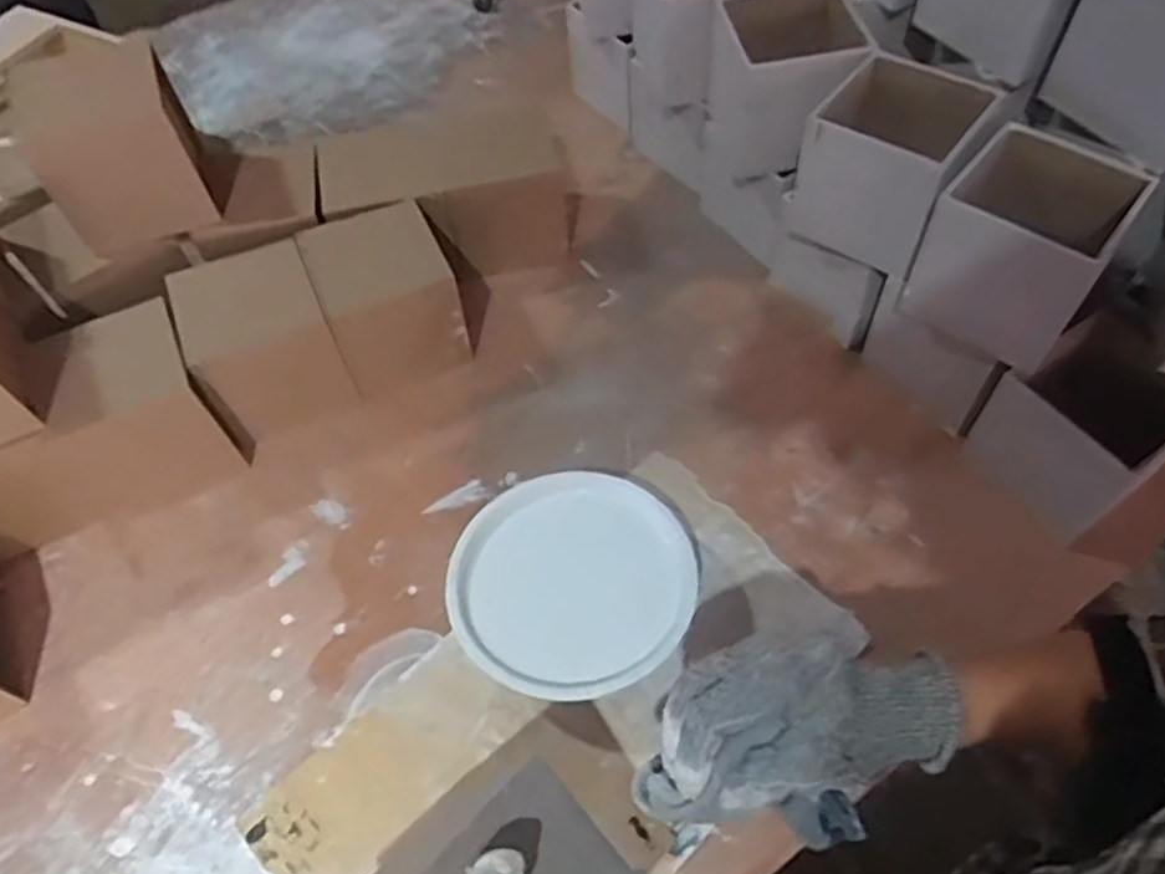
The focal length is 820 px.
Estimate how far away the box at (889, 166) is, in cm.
65.9
